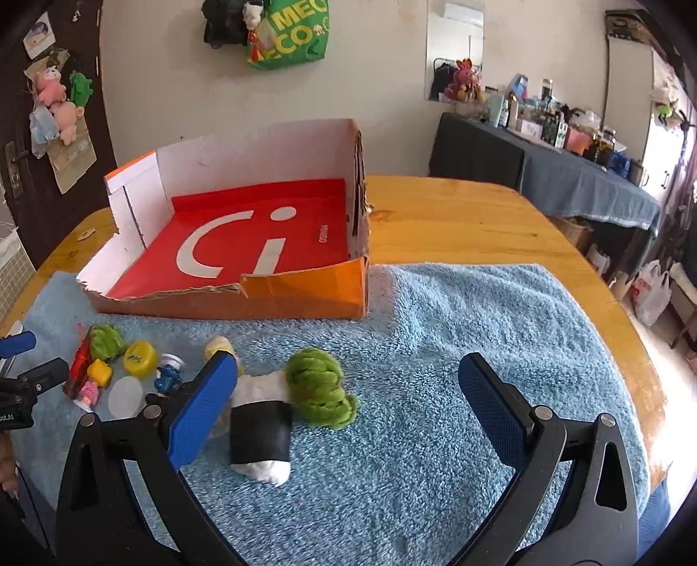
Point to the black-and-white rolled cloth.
column 260, row 431

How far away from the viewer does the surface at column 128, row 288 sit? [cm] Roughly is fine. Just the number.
21

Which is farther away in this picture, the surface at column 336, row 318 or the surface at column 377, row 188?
surface at column 377, row 188

